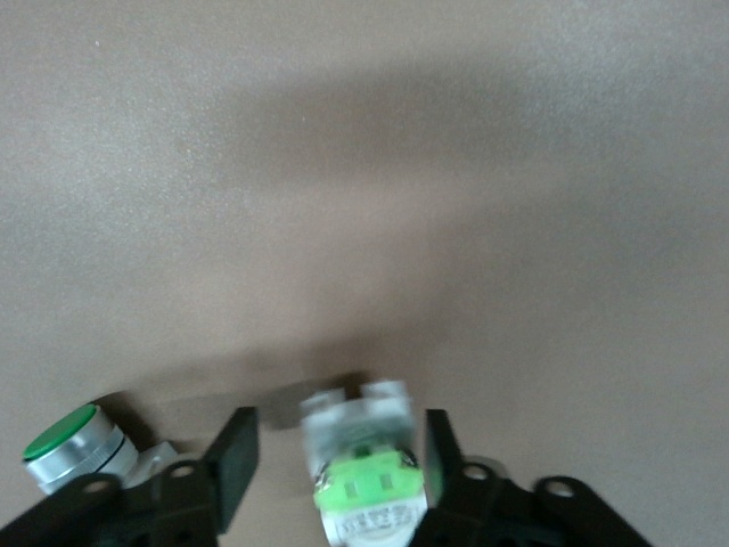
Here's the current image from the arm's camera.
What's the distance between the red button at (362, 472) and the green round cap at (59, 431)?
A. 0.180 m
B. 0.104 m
B.
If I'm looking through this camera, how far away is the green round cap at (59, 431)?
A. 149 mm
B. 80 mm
A.
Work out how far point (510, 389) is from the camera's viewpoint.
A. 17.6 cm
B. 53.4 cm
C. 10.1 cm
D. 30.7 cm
A.
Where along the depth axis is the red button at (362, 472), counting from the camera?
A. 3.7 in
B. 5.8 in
B.
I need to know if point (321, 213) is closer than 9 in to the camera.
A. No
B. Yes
B.
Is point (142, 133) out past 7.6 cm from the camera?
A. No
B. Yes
B.
